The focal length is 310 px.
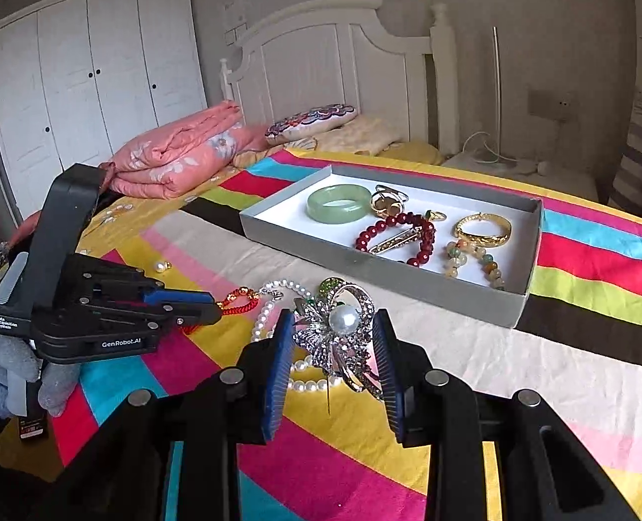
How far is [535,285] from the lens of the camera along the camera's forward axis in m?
0.212

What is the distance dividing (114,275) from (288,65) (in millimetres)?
1512

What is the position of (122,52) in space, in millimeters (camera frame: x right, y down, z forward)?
(-1443, -1450, 1467)

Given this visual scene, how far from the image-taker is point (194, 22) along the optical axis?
5.630ft

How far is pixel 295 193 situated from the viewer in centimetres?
38.9

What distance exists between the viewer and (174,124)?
1130 millimetres

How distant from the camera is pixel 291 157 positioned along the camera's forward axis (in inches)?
23.78

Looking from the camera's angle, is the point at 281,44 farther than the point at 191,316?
Yes

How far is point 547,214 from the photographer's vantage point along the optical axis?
29.8 cm

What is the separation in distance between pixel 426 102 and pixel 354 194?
87.2 centimetres

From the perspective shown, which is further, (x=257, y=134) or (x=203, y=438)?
(x=257, y=134)

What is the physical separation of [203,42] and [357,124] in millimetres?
1691

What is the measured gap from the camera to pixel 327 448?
14.5cm

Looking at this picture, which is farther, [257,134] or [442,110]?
[257,134]

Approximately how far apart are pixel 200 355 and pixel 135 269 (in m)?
0.101

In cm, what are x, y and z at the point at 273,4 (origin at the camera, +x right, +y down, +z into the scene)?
(-27.3, -136.8, 121.8)

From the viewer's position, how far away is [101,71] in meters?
1.422

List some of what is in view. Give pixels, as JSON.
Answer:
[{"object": "pearl", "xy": [343, 324]}, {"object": "bracelet", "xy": [243, 299]}]
